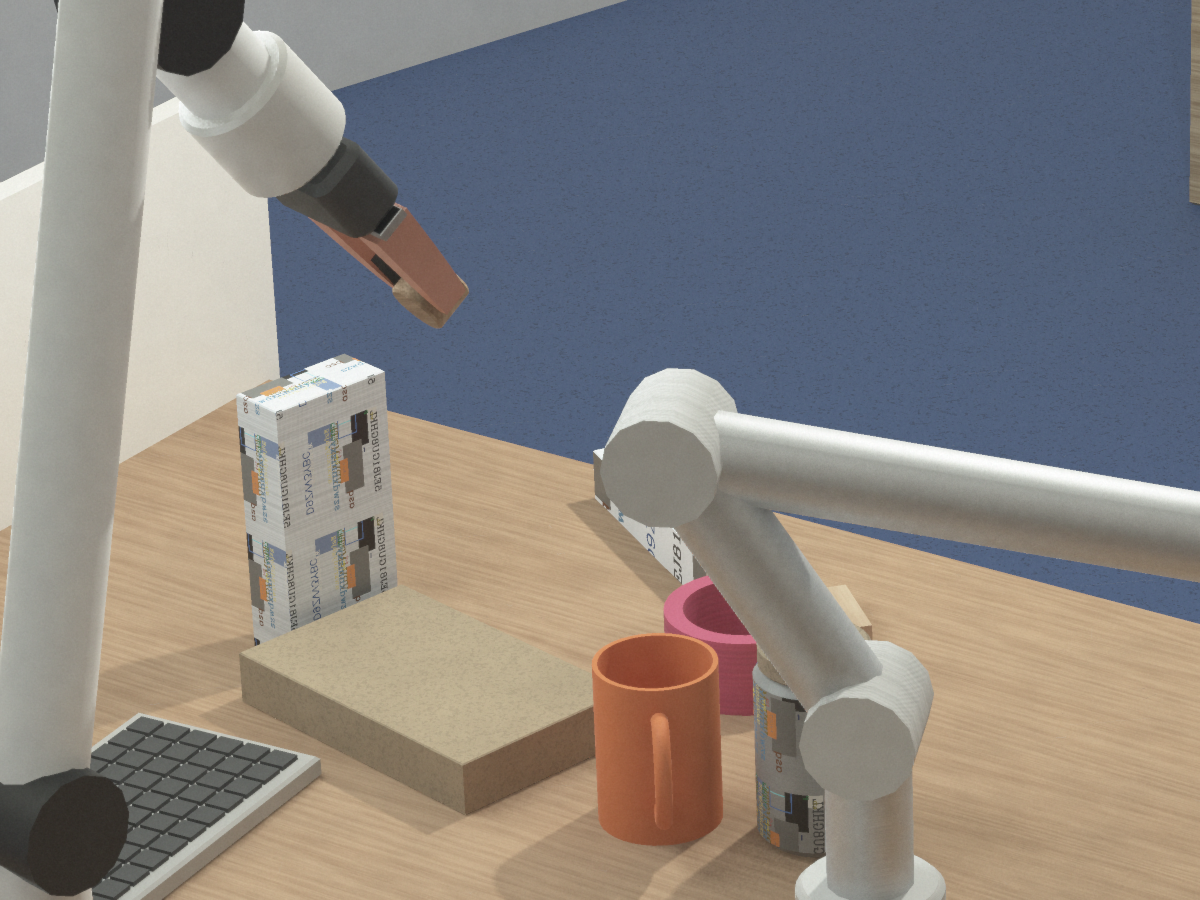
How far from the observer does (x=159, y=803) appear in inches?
117.67

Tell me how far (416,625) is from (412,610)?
0.068 ft

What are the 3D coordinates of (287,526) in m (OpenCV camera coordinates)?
(-0.189, 0.046, 3.132)

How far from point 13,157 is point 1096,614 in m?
2.76

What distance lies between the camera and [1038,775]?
9.890 ft

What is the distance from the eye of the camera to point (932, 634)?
10.446 feet

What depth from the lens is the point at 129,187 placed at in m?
2.55

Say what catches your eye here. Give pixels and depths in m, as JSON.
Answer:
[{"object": "mug", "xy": [657, 739], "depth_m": 2.899}]

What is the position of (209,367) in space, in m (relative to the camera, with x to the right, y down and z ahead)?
(-0.265, -0.056, 3.517)

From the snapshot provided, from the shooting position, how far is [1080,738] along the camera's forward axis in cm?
305.4

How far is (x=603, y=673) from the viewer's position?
9.730 feet

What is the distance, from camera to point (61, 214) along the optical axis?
2549 mm

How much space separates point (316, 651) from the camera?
10.236ft

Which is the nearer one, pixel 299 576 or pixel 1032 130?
pixel 299 576

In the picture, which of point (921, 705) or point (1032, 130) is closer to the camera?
point (921, 705)

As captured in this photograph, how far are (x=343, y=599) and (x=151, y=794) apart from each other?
235 millimetres

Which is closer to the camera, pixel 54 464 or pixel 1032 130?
pixel 54 464

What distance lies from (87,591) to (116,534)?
29.71 inches
